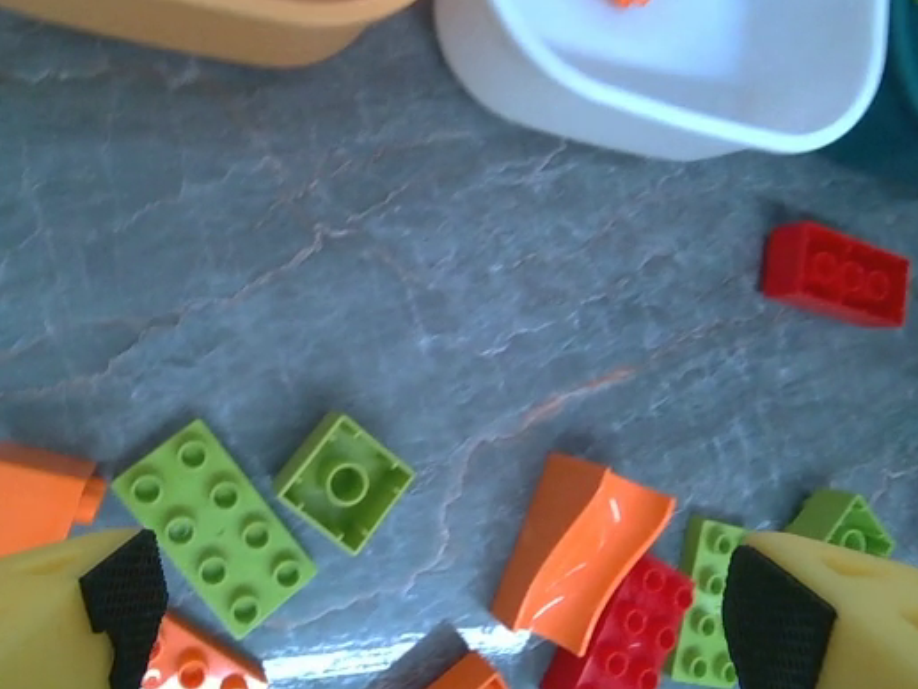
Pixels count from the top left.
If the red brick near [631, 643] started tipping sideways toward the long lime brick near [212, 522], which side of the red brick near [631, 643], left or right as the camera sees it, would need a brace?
left

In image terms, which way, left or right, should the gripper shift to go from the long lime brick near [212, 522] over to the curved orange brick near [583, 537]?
right

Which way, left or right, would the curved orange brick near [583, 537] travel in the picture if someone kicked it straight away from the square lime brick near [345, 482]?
right

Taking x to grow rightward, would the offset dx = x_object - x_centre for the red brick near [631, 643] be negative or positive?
positive

